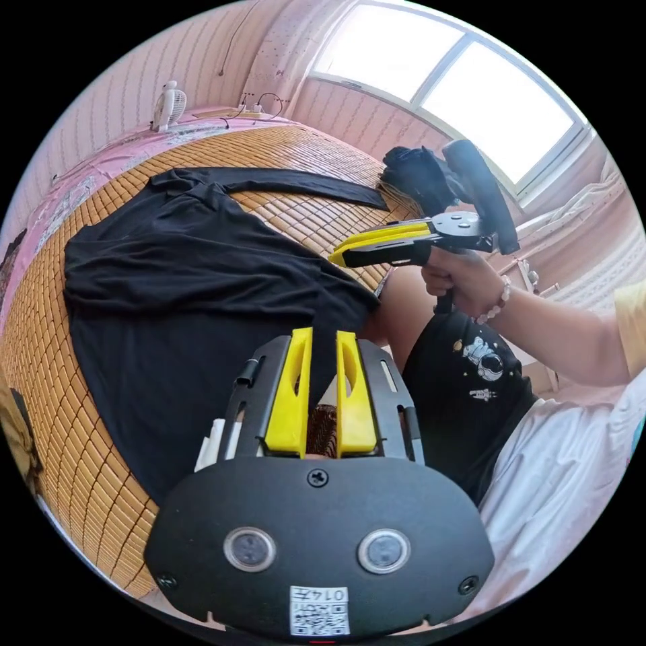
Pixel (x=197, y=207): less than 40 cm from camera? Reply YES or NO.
YES.
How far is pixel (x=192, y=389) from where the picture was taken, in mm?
The distance between the lens and pixel (x=192, y=389) is 157 mm.
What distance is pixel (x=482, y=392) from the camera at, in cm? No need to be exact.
Pixel (x=482, y=392) appears at a camera distance of 17 cm.
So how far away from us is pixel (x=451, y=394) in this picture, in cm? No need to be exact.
From the lens, pixel (x=451, y=394) is about 20 cm away.
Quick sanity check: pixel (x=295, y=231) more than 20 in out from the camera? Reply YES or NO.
NO.
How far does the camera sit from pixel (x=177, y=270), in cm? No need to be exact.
Seen from the camera, pixel (x=177, y=270) lies at a depth of 19 cm.
